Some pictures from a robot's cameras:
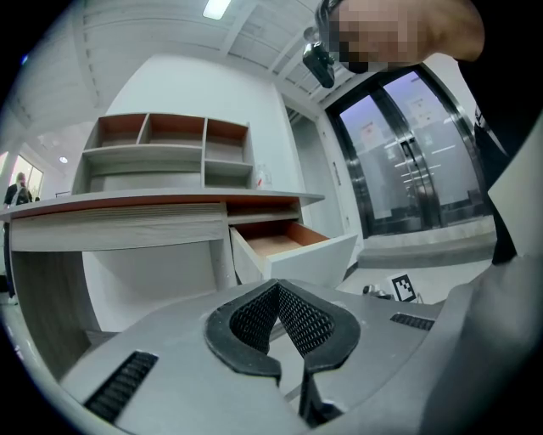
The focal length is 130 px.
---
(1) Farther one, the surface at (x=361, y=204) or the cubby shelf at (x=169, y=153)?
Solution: surface at (x=361, y=204)
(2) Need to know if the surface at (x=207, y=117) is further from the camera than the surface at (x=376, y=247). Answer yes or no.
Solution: no
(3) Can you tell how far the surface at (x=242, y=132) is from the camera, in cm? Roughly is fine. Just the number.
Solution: 69
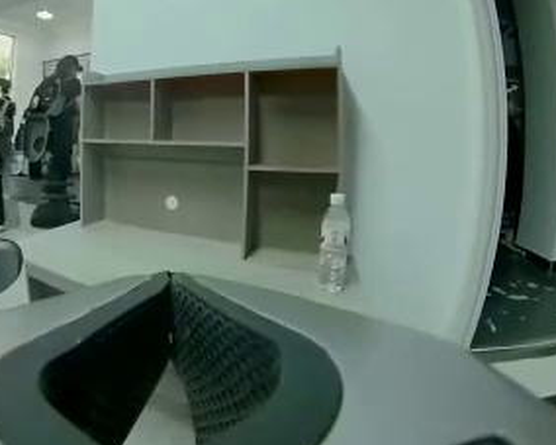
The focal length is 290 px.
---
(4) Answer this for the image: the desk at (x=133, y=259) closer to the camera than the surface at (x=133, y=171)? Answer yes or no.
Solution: yes
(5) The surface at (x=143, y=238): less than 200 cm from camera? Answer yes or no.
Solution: yes
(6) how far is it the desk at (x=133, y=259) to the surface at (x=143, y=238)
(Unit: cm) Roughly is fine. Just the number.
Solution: 18
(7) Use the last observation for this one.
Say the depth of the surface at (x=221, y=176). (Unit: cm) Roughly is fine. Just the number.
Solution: 94
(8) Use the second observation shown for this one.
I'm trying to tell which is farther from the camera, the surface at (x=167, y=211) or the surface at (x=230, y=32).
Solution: surface at (x=167, y=211)
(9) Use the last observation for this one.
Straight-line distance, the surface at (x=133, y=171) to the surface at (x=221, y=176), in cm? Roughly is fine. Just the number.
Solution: 34
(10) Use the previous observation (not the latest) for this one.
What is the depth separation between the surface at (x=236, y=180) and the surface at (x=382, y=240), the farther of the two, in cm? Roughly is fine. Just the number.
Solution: 65
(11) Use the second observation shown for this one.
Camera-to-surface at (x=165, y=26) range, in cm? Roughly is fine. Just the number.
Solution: 82
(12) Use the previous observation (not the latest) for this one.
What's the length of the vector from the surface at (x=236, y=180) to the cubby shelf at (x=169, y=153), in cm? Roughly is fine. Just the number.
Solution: 36
